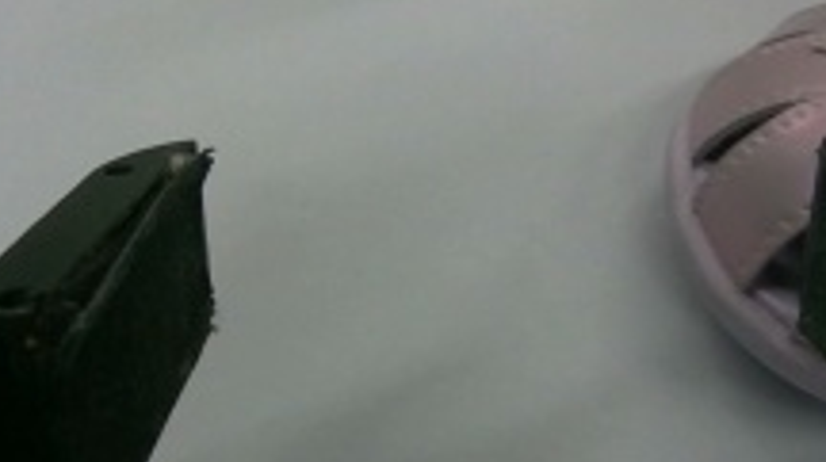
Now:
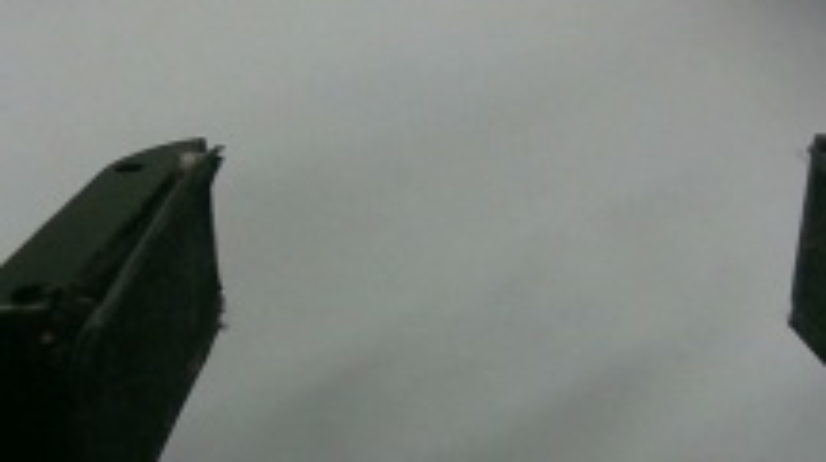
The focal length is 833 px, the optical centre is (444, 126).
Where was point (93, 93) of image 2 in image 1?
[223, 150]
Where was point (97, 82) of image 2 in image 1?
[226, 138]
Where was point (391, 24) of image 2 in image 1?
[518, 80]
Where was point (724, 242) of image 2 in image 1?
out of view
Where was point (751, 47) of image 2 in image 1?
out of view
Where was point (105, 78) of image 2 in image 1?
[233, 135]
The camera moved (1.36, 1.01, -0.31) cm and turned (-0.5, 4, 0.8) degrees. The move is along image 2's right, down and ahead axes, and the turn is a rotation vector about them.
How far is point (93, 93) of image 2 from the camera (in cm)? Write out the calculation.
In image 1: (223, 150)
Lens distortion: small
Without the rotation = (223, 150) rotated by (0.5, -4, -0.8) degrees = (160, 147)
Disparity in x = 160 - 93 = 67 px
Pixels from centre = 160 - 444 = -284 px
Depth = (focal length * move right - pixels from centre * move ahead) / disparity = (833 * 1.36 - (-284) * (-0.31)) / 67 = (1132.88 - 88.04) / 67 = 1044.84 / 67 = 15.6 cm
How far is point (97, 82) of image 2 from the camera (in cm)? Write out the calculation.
In image 1: (226, 138)
Lens distortion: small
Without the rotation = (226, 138) rotated by (0.5, -4, -0.8) degrees = (163, 134)
Disparity in x = 163 - 97 = 66 px
Pixels from centre = 163 - 444 = -281 px
Depth = (focal length * move right - pixels from centre * move ahead) / disparity = (833 * 1.36 - (-281) * (-0.31)) / 66 = (1132.88 - 87.11) / 66 = 1045.77 / 66 = 15.8 cm
